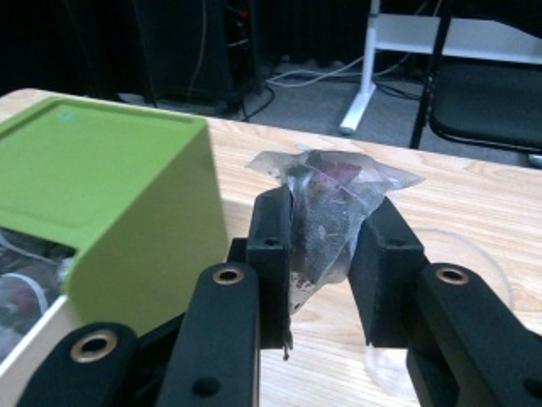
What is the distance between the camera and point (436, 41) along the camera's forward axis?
74.9 cm

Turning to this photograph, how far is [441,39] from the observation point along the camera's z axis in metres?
0.74

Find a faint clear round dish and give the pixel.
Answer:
[478,260]

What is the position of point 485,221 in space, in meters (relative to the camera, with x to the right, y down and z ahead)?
(0.199, 0.017, 0.334)

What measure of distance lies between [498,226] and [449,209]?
0.145 feet

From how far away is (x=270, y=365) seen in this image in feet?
0.81

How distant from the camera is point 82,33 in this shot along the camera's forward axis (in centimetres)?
132.2

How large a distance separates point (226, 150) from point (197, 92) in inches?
48.12

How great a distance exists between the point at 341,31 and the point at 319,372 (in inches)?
79.13

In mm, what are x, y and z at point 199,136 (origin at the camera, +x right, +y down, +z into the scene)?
(-45, -42, 234)

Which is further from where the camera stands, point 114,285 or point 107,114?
point 107,114

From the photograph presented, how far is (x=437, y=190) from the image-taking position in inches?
14.58

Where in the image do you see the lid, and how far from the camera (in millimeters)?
(83, 182), 204 millimeters

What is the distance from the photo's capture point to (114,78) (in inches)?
60.11

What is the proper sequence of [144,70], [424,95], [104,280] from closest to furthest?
[104,280]
[424,95]
[144,70]

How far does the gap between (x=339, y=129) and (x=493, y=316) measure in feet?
5.19

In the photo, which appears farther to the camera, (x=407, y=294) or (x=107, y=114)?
(x=107, y=114)

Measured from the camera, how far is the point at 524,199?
35.5 centimetres

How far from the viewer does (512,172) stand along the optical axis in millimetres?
387
